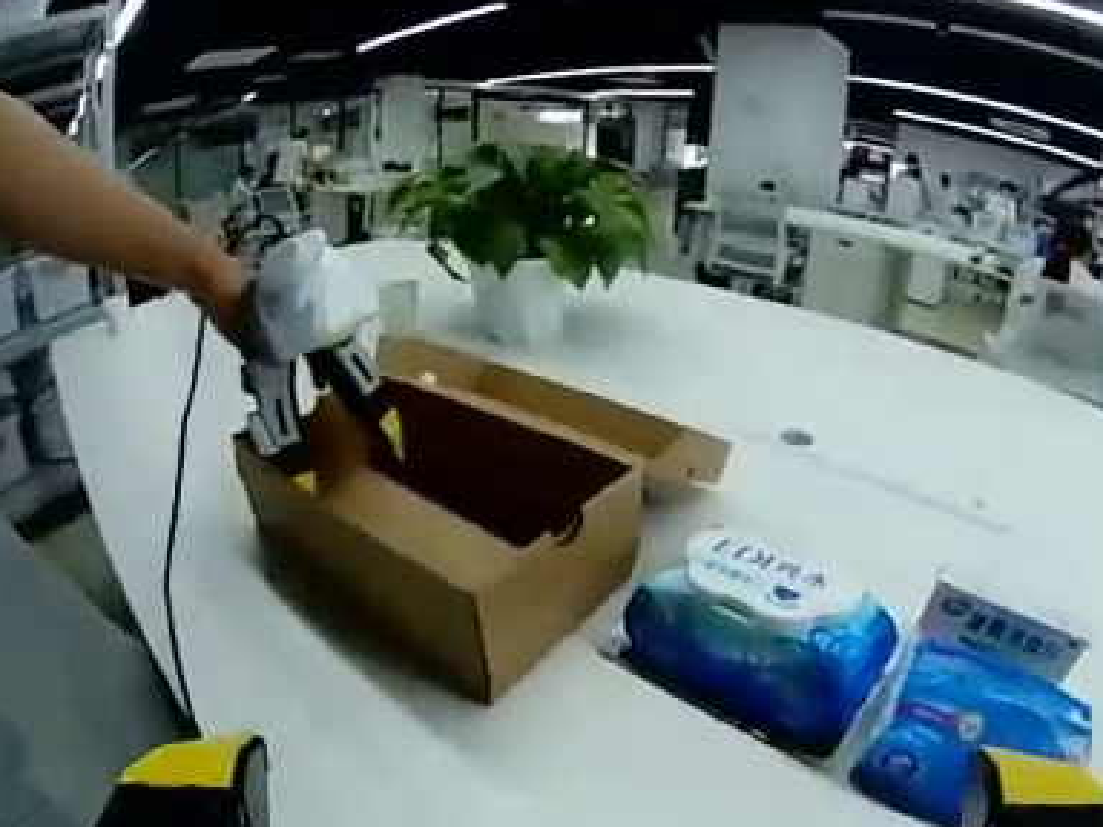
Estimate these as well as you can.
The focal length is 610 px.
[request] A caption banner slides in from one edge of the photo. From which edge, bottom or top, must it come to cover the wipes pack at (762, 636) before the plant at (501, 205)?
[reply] Bottom.
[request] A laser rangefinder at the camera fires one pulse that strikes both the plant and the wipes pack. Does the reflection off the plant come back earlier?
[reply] No.
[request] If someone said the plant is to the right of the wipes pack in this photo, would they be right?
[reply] No.
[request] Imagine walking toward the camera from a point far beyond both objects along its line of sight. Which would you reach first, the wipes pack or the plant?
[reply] The plant.
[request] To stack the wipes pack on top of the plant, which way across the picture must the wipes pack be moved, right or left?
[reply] Left.
